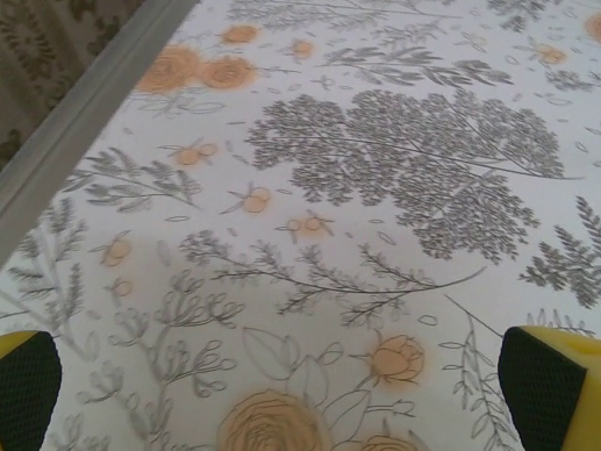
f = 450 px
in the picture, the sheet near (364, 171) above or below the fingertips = above
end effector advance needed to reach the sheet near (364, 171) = 5 in
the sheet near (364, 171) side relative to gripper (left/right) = right
